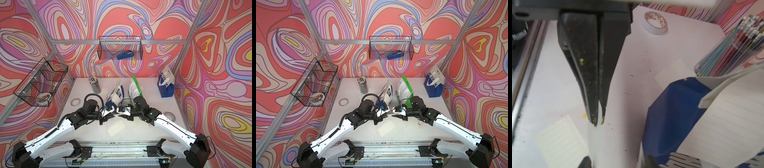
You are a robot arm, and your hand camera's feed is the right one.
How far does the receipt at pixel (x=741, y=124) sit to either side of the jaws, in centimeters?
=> That's 13.0 centimeters right.
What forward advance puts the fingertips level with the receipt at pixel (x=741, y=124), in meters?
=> 0.066 meters from the fingertips.
